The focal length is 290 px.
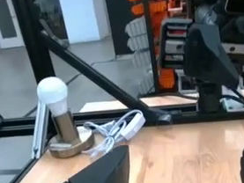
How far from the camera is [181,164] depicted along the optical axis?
18.86 inches

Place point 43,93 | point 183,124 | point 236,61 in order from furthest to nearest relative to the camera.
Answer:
point 183,124 > point 43,93 > point 236,61

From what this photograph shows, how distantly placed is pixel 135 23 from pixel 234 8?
2.561 metres

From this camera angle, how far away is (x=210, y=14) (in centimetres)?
33.6

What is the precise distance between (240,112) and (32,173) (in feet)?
1.454

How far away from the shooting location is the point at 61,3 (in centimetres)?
545.5

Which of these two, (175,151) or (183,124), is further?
(183,124)

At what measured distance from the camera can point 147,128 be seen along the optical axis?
25.34 inches

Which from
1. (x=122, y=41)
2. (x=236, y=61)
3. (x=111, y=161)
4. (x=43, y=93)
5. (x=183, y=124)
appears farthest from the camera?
(x=122, y=41)

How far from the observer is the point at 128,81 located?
357.9 cm

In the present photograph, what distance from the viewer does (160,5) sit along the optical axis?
2595 millimetres

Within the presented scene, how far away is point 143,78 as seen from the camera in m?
3.004

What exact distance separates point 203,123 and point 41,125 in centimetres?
34.9

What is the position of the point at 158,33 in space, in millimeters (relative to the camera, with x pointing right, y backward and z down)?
(348, -2699, -551)

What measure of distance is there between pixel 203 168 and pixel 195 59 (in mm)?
238

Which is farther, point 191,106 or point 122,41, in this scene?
point 122,41

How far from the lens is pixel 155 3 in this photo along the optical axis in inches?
102.38

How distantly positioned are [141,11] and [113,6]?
6.455 feet

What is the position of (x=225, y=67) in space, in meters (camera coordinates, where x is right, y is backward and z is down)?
(0.096, -0.255, -0.023)

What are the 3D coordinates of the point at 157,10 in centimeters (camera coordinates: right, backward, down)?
(32.9, -262.2, -74.3)

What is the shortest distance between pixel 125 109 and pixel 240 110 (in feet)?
0.884

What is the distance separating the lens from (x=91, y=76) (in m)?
0.639

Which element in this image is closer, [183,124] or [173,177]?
[173,177]
